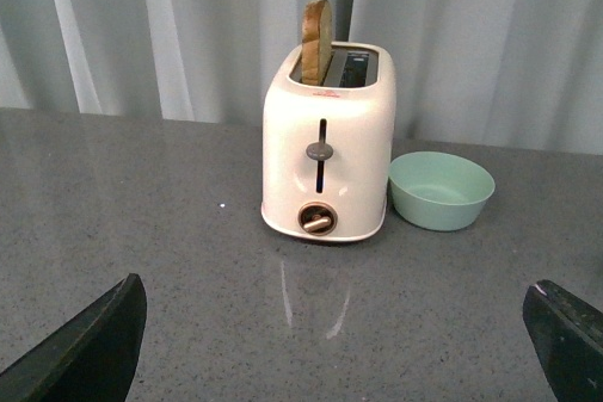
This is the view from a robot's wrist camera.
Projected onto the approach axis, the distance from the fingertips to the cream toaster located at (327, 133) comes to 32.1 cm.
